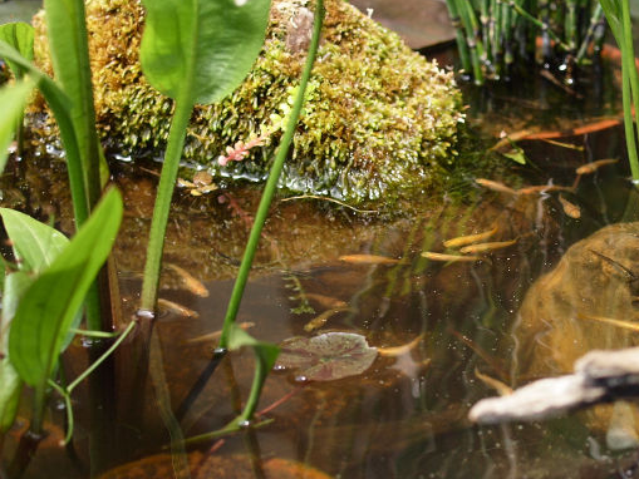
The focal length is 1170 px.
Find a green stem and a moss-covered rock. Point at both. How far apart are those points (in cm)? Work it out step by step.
Green stem: at (165, 201), depth ≈ 52.2 cm
Moss-covered rock: at (343, 107), depth ≈ 68.3 cm
Gap in the image plane ≈ 8.9 cm
Depth gap = 68.3 − 52.2 = 16.1 cm
Straight-line distance = √(gap in the image plane² + depth gap²) = √(8.9² + 16.1²) = 18.4 cm
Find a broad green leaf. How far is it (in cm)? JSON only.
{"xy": [64, 42], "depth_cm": 47.3}
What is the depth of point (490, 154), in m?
0.706
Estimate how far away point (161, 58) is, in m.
0.509
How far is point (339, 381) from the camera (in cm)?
51.3
